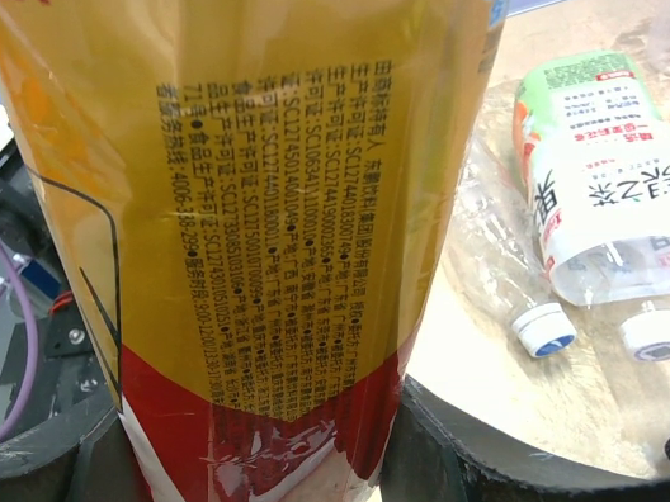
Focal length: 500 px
Centring the white cap @ <546, 331> horizontally in the frame: does it need to travel right or left? Answer: left
Is the white cap @ <546, 331> too wide to fit in the gripper, which opens to 7 cm? True or false? Answer: false
